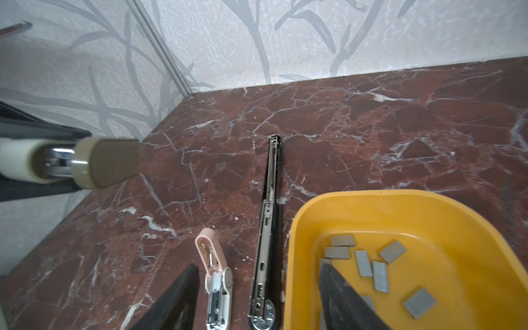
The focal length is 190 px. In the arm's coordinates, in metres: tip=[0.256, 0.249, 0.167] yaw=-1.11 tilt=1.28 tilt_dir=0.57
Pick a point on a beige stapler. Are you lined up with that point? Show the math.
Beige stapler: at (109, 163)
Spot straight below the gripper: (292, 309)
Error right in the image ≈ -0.069 m
Error up in the image ≈ 0.046 m
Image right, in the arm's axes = (cos(yaw), sin(yaw)) = (cos(-1.11), sin(-1.11)) = (0.445, -0.896)
Image up, in the arm's axes = (-sin(yaw), cos(yaw)) = (0.896, 0.445)
Move = error right × image right + error up × image up = -0.069 × (0.445, -0.896) + 0.046 × (0.896, 0.445) = (0.011, 0.082) m
Target = tip + move = (0.256, 0.249) + (0.011, 0.082) = (0.267, 0.331) m
Length of the move = √(0.011² + 0.082²) = 0.083 m
Lined up (within 0.02 m)? 0.083 ≥ 0.02, so no
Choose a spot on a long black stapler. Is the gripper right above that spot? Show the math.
Long black stapler: at (267, 228)
Spot straight below the gripper: (292, 309)
Error right in the image ≈ -0.029 m
Error up in the image ≈ 0.092 m
Image right, in the arm's axes = (cos(yaw), sin(yaw)) = (cos(-1.11), sin(-1.11)) = (0.445, -0.896)
Image up, in the arm's axes = (-sin(yaw), cos(yaw)) = (0.896, 0.445)
Move = error right × image right + error up × image up = -0.029 × (0.445, -0.896) + 0.092 × (0.896, 0.445) = (0.070, 0.067) m
Target = tip + move = (0.256, 0.249) + (0.070, 0.067) = (0.326, 0.316) m
Length of the move = √(0.070² + 0.067²) = 0.097 m
Lined up (within 0.02 m)? 0.097 ≥ 0.02, so no
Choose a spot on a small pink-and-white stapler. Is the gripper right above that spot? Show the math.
Small pink-and-white stapler: at (217, 285)
Spot straight below the gripper: (292, 309)
Error right in the image ≈ -0.099 m
Error up in the image ≈ 0.037 m
Image right, in the arm's axes = (cos(yaw), sin(yaw)) = (cos(-1.11), sin(-1.11)) = (0.445, -0.896)
Image up, in the arm's axes = (-sin(yaw), cos(yaw)) = (0.896, 0.445)
Move = error right × image right + error up × image up = -0.099 × (0.445, -0.896) + 0.037 × (0.896, 0.445) = (-0.011, 0.105) m
Target = tip + move = (0.256, 0.249) + (-0.011, 0.105) = (0.245, 0.354) m
Length of the move = √((-0.011)² + 0.105²) = 0.106 m
Lined up (within 0.02 m)? 0.106 ≥ 0.02, so no
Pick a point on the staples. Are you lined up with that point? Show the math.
Staples: at (364, 263)
Spot straight below the gripper: (292, 309)
Error right in the image ≈ 0.077 m
Error up in the image ≈ 0.044 m
Image right, in the arm's axes = (cos(yaw), sin(yaw)) = (cos(-1.11), sin(-1.11)) = (0.445, -0.896)
Image up, in the arm's axes = (-sin(yaw), cos(yaw)) = (0.896, 0.445)
Move = error right × image right + error up × image up = 0.077 × (0.445, -0.896) + 0.044 × (0.896, 0.445) = (0.074, -0.049) m
Target = tip + move = (0.256, 0.249) + (0.074, -0.049) = (0.330, 0.200) m
Length of the move = √(0.074² + (-0.049)²) = 0.089 m
Lined up (within 0.02 m)? 0.089 ≥ 0.02, so no
